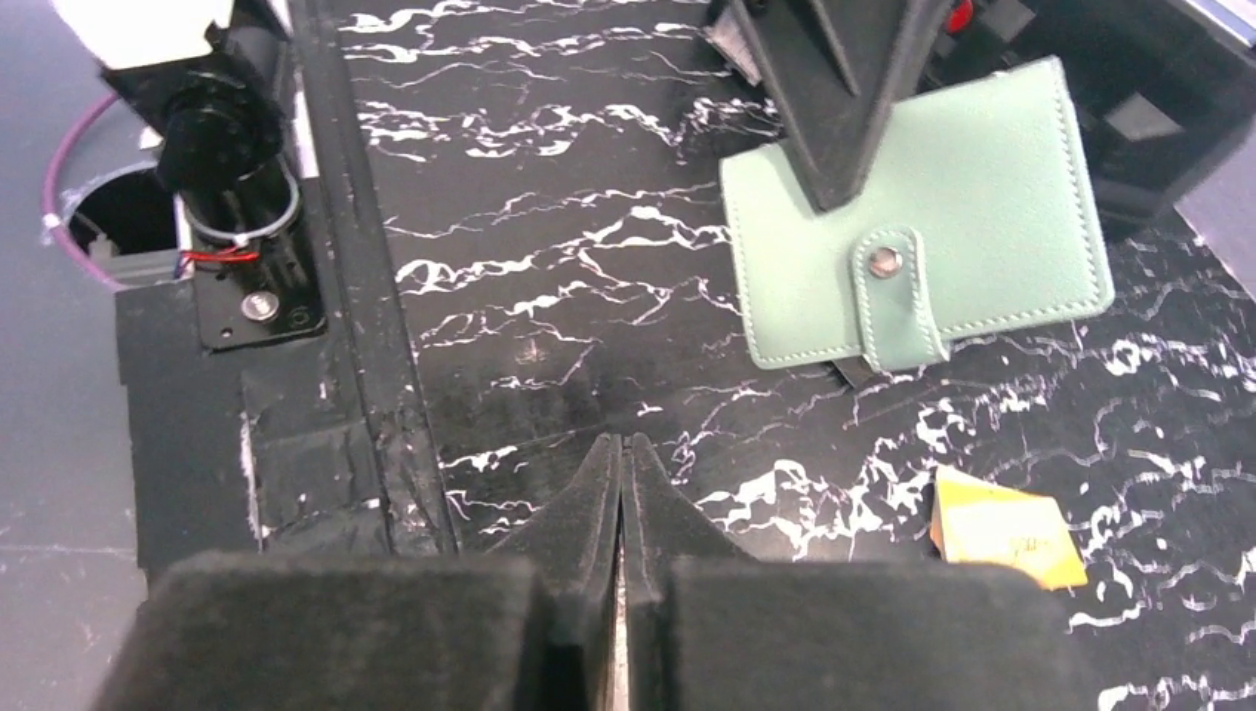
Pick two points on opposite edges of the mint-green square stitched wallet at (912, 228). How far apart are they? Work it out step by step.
Actual span ≈ 7.1 cm
Opposite edges: (884, 134), (949, 353)
Apparent span = √((949 - 884)² + (353 - 134)²) = 228 px
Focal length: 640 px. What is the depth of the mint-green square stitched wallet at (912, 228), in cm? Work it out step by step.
Depth = focal length · actual span / apparent span = 640 · 7.1 / 228 = 19.9 cm
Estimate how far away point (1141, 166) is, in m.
0.388
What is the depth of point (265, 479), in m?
0.351
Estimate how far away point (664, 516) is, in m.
0.094
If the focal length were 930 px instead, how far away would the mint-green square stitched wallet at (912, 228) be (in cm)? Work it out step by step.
Depth = focal length · actual span / apparent span = 930 · 7.1 / 228 = 29.0 cm
